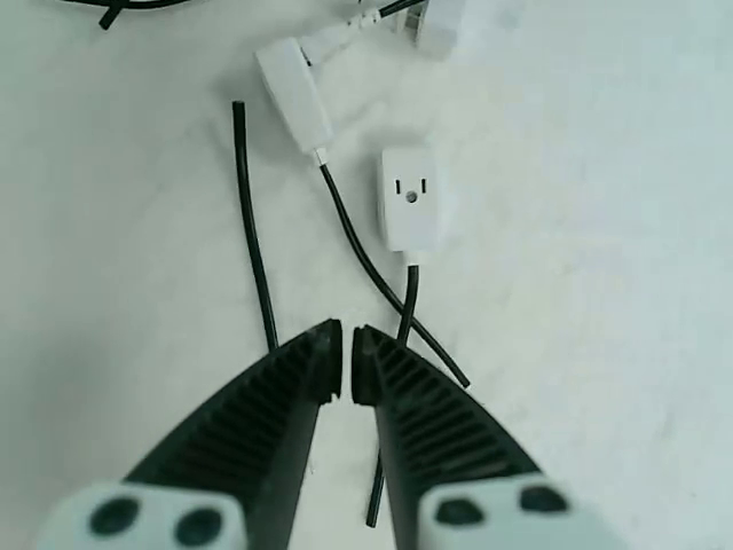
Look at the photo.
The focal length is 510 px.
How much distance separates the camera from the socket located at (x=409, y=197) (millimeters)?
258

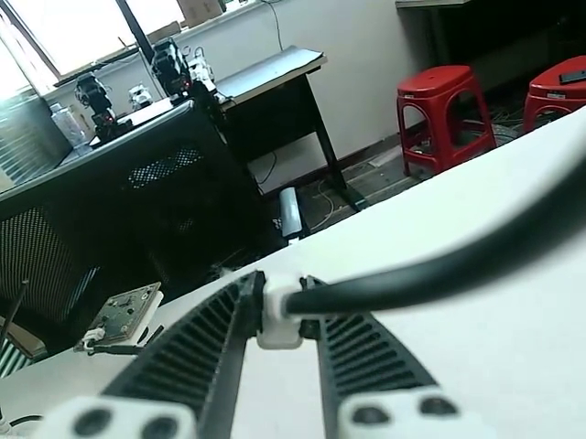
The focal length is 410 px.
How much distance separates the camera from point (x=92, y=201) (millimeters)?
502

